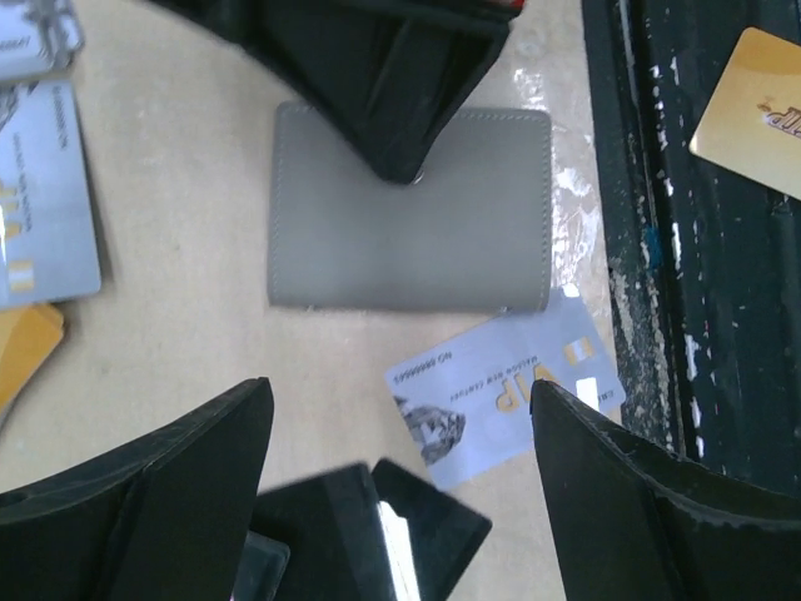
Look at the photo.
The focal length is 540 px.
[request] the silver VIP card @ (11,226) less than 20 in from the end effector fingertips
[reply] Yes.
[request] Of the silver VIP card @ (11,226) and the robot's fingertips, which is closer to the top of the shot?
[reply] The silver VIP card @ (11,226).
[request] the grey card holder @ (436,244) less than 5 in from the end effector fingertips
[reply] Yes.
